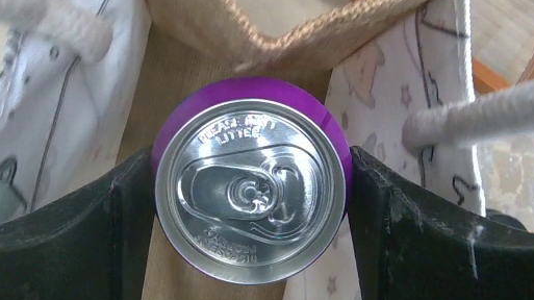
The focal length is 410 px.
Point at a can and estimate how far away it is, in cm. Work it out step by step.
Position in the image: (252, 154)
Endpoints: (244, 77), (261, 282)
Span in pixels = √((261 - 244)² + (282 - 77)²) = 206 px
True span ≈ 6.0 cm
Depth = focal length × true span / span in pixels = 410 × 6.0 / 206 = 11.9 cm
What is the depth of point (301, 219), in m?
0.118
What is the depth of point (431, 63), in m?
0.130
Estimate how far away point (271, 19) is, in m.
0.264
